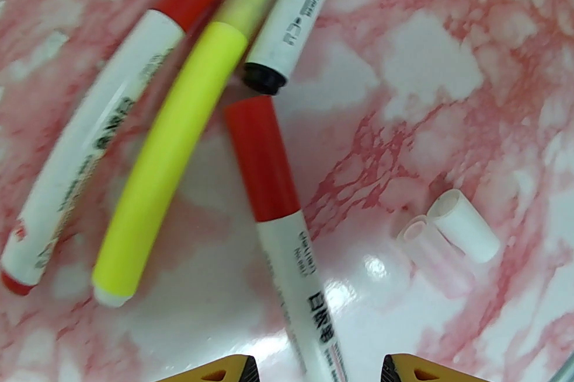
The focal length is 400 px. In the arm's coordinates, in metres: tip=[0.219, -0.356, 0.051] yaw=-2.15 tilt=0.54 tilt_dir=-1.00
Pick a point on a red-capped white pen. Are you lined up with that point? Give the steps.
Red-capped white pen: at (93, 151)
Spot straight below the gripper: (267, 306)
Offset right in the picture: about -0.058 m
Offset up in the picture: about 0.053 m
Picture right, in the arm's axes = (cos(yaw), sin(yaw)) = (cos(-2.15), sin(-2.15)) = (-0.547, -0.837)
Picture up, in the arm's axes = (-sin(yaw), cos(yaw)) = (0.837, -0.547)
Move = offset right * picture right + offset up * picture up = -0.058 * (-0.547, -0.837) + 0.053 * (0.837, -0.547) = (0.076, 0.020) m
New position = tip + move = (0.219, -0.356) + (0.076, 0.020) = (0.295, -0.336) m
Distance to move = sqrt(0.076^2 + 0.020^2) = 0.079 m
Lined up (within 0.02 m)? 0.079 >= 0.02, so no
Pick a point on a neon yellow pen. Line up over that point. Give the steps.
Neon yellow pen: at (176, 156)
Spot straight below the gripper: (267, 306)
Offset right in the picture: about -0.030 m
Offset up in the picture: about 0.052 m
Picture right, in the arm's axes = (cos(yaw), sin(yaw)) = (cos(-2.15), sin(-2.15)) = (-0.547, -0.837)
Picture up, in the arm's axes = (-sin(yaw), cos(yaw)) = (0.837, -0.547)
Move = offset right * picture right + offset up * picture up = -0.030 * (-0.547, -0.837) + 0.052 * (0.837, -0.547) = (0.060, -0.003) m
New position = tip + move = (0.219, -0.356) + (0.060, -0.003) = (0.279, -0.359) m
Distance to move = sqrt(0.060^2 + (-0.003)^2) = 0.060 m
Lined up to begin with (within 0.02 m)? 0.060 >= 0.02, so no
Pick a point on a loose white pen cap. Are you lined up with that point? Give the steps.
Loose white pen cap: at (465, 233)
Spot straight below the gripper: (267, 306)
Offset right in the picture: about 0.073 m
Offset up in the picture: about 0.025 m
Picture right, in the arm's axes = (cos(yaw), sin(yaw)) = (cos(-2.15), sin(-2.15)) = (-0.547, -0.837)
Picture up, in the arm's axes = (-sin(yaw), cos(yaw)) = (0.837, -0.547)
Move = offset right * picture right + offset up * picture up = 0.073 * (-0.547, -0.837) + 0.025 * (0.837, -0.547) = (-0.019, -0.075) m
New position = tip + move = (0.219, -0.356) + (-0.019, -0.075) = (0.200, -0.431) m
Distance to move = sqrt((-0.019)^2 + (-0.075)^2) = 0.077 m
Lined up (within 0.02 m)? 0.077 >= 0.02, so no
